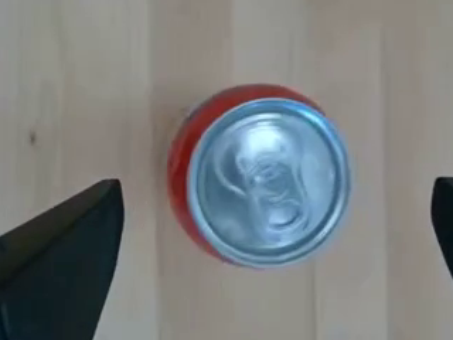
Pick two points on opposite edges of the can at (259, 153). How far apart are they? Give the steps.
Actual span ≈ 5.9 cm
Edges: (259, 84), (259, 267)
Span in pixels = 267 - 84 = 183 px
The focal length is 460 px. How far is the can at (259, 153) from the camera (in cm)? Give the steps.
Depth = focal length · actual span / span in pixels = 460 · 5.9 / 183 = 14.8 cm
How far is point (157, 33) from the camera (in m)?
0.26
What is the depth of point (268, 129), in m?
0.15
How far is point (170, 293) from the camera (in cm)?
26.6
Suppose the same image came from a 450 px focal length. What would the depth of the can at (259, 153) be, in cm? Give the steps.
Depth = focal length · actual span / span in pixels = 450 · 5.9 / 183 = 14.5 cm
